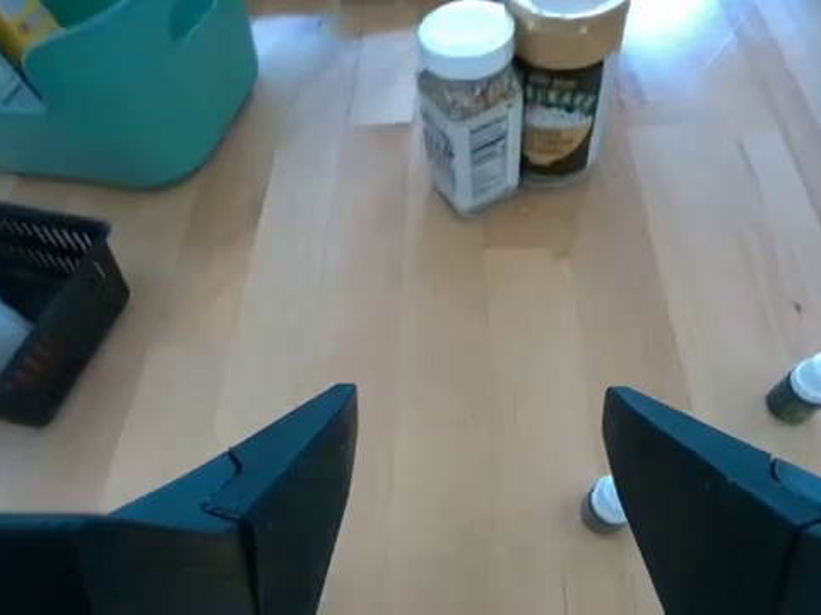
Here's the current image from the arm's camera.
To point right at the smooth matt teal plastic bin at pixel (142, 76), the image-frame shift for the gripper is up.
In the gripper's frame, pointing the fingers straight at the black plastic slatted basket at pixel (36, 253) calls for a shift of 238 mm left and 21 mm down.
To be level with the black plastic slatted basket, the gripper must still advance 214 mm.
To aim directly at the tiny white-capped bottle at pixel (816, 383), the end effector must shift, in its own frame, down.
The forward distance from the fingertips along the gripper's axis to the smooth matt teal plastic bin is 235 mm.
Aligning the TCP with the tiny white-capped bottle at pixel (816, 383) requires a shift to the right.
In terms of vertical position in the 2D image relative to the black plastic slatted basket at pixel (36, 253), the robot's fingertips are further down.
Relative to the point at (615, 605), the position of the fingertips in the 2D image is higher.
